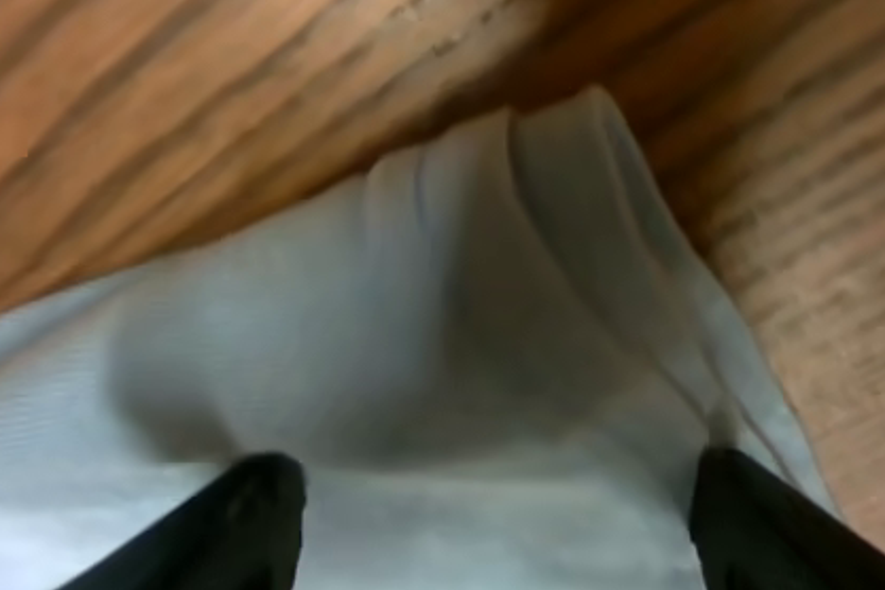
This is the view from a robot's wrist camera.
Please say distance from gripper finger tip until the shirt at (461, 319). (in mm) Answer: 25 millimeters
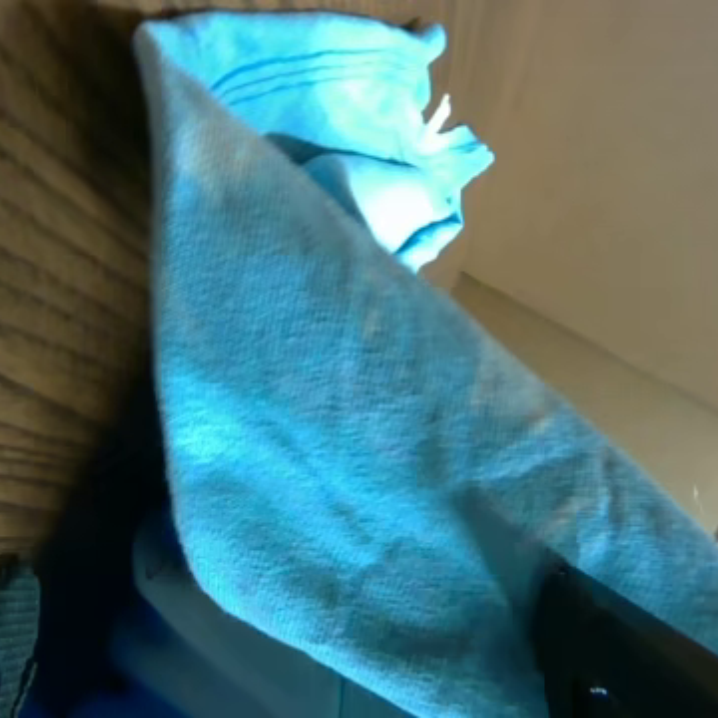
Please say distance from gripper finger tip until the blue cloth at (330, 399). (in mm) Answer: 29 millimeters
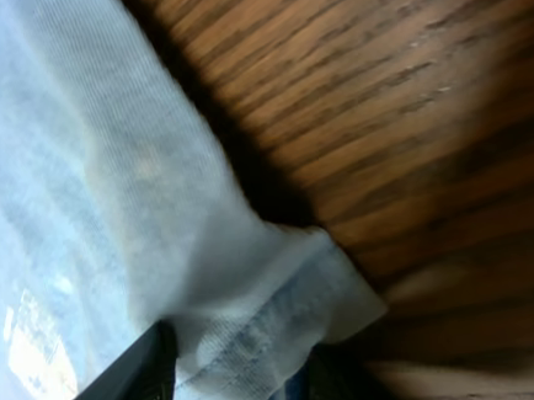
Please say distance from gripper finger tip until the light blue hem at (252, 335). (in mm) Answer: 8 millimeters
